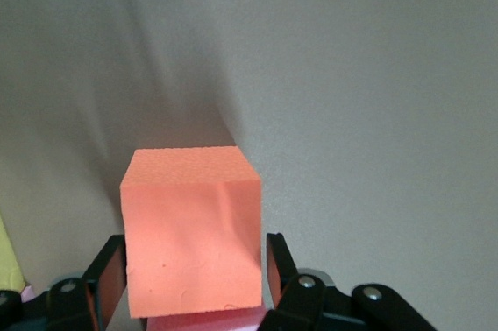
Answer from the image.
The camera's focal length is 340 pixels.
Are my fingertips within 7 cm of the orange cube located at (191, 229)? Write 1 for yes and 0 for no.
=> 1
